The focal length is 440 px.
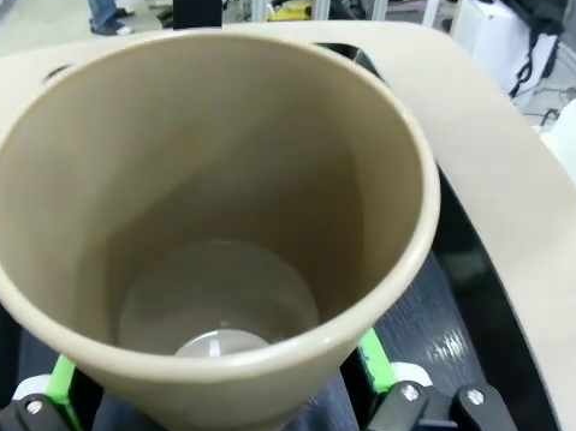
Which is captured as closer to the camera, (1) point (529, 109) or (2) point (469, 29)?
(2) point (469, 29)

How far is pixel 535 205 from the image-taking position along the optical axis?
1.030 ft

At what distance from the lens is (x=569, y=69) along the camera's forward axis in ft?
7.848

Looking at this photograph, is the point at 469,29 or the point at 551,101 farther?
the point at 551,101

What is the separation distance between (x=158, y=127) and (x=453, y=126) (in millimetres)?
314

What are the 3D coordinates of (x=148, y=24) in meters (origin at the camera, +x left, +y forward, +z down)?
(0.723, 2.066, -1.010)

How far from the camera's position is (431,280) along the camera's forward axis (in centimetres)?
25.9

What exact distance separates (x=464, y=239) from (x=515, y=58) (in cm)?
192.7

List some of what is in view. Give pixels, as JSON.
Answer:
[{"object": "brown-tan cup", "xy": [207, 229]}]

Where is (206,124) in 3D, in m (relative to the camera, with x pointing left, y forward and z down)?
(0.024, 0.124, -0.027)

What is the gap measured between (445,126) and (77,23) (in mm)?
2482

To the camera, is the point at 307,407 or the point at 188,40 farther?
the point at 307,407

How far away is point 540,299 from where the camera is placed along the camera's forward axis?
0.847 ft

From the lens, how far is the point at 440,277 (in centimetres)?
26.0

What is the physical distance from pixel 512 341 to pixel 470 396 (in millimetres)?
145

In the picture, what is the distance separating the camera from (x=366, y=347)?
0.116 meters

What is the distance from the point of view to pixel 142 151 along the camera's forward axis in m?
0.121

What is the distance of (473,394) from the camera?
0.307 feet
